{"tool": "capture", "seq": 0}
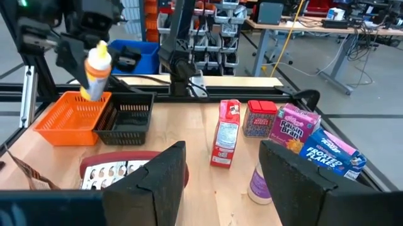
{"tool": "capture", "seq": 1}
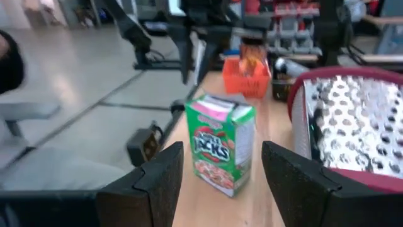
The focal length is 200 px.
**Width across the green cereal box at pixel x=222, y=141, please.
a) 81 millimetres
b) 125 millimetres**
a)

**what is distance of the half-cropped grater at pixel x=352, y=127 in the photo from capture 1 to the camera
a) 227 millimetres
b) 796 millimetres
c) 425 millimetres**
a)

